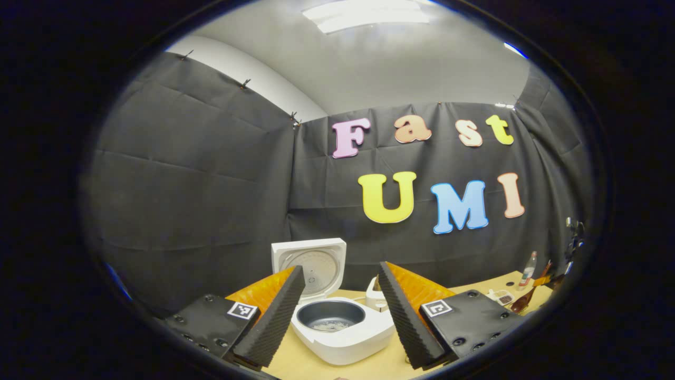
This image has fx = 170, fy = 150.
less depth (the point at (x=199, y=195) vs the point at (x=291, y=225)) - The point at (x=199, y=195).
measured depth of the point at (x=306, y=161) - 128.2 centimeters.
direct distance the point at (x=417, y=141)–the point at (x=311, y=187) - 80.5 centimeters.
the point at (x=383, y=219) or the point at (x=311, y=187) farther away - The point at (x=311, y=187).
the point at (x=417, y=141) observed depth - 95.6 centimeters.
